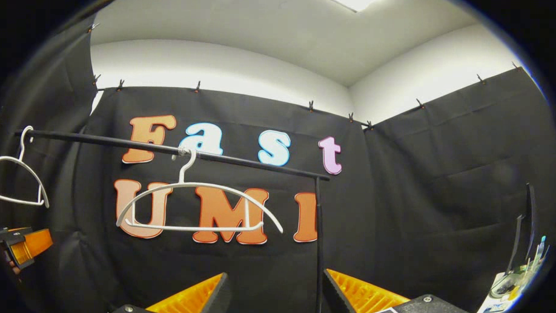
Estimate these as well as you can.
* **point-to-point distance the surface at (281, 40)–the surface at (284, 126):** 1.57 m.
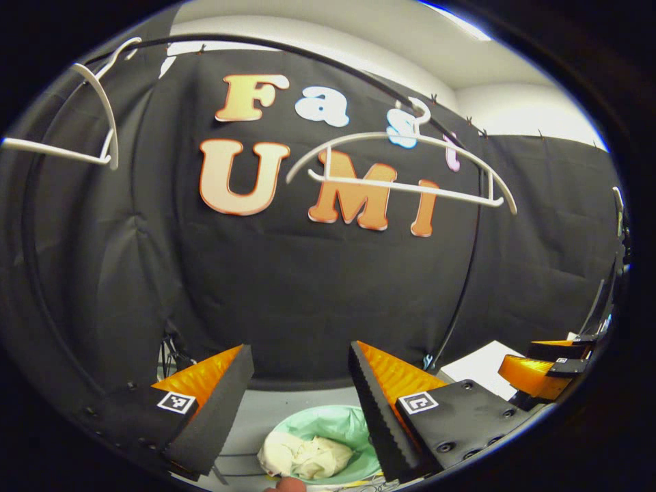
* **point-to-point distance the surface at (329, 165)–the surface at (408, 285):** 0.62 m.
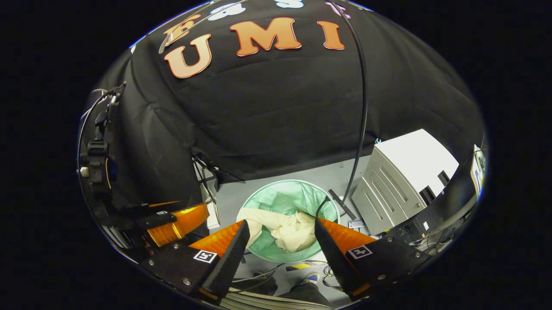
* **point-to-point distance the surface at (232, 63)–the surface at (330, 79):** 0.57 m.
